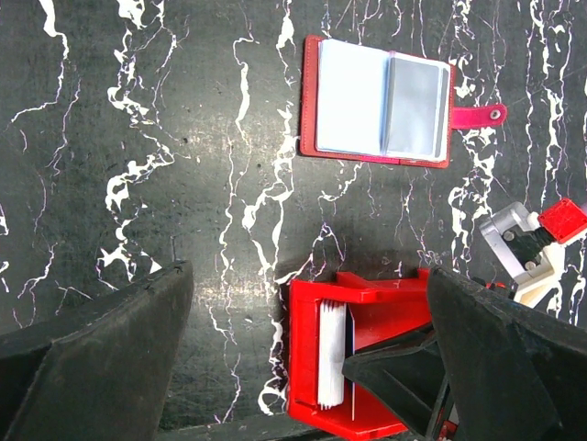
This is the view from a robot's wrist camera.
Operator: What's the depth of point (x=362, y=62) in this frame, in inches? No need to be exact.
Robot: 14 in
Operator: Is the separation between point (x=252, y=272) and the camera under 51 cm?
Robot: yes
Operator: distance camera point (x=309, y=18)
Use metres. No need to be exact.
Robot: 0.35 m
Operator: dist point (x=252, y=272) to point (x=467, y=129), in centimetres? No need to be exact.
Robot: 26 cm
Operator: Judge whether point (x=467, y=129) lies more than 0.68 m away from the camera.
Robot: no
